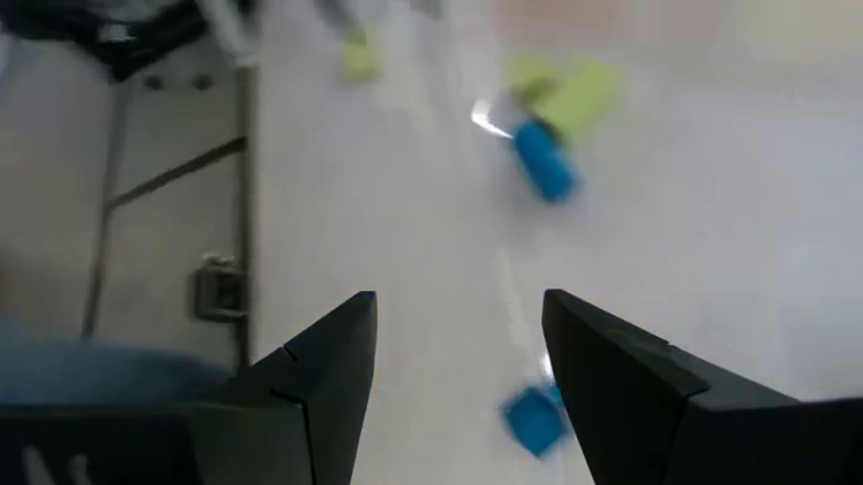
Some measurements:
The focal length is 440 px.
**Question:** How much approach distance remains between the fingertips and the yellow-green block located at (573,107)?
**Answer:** 0.246 m

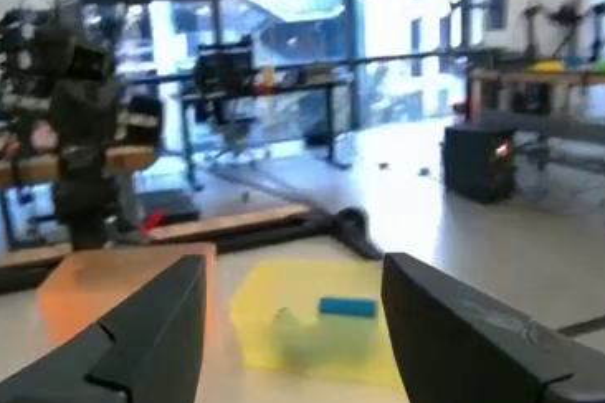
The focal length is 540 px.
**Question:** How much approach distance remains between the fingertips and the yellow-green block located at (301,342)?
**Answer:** 0.324 m

